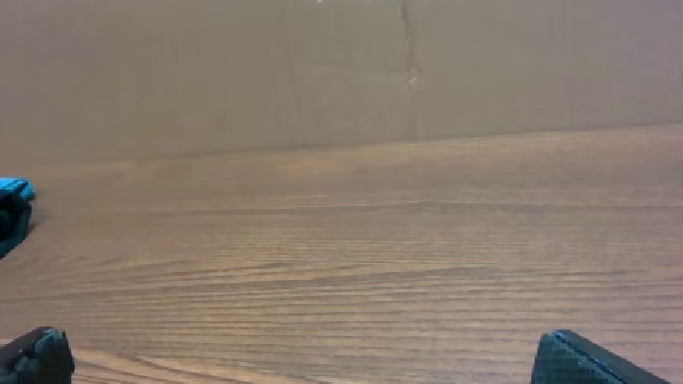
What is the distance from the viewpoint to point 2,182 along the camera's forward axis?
67.7cm

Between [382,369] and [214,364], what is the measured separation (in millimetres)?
120

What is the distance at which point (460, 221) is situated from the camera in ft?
1.522

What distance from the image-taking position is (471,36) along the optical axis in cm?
56.8

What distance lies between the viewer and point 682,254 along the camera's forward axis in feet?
1.249

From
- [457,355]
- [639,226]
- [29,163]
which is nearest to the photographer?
[457,355]

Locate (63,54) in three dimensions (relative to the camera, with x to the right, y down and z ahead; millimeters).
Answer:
(-416, -206, 705)

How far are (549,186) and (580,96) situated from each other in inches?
5.76

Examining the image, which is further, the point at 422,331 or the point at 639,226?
the point at 639,226

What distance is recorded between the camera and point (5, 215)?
1.855 feet

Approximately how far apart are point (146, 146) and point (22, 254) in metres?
0.255

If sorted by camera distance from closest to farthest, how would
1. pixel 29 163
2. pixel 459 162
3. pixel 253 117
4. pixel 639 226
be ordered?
pixel 639 226 → pixel 459 162 → pixel 253 117 → pixel 29 163

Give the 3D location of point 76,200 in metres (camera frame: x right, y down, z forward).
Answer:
(-0.366, 0.012, 0.659)

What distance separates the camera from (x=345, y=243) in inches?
18.25

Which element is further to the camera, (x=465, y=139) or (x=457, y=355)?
(x=465, y=139)

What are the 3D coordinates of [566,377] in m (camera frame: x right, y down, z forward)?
(0.038, 0.032, 0.089)

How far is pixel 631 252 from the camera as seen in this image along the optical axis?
0.391 m

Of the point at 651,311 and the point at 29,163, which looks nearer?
the point at 651,311

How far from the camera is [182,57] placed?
66.3 cm

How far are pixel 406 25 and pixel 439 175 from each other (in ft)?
0.592

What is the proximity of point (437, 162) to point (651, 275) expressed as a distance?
0.255 m

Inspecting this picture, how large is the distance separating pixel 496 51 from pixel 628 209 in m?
0.227

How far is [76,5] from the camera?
2.168 feet
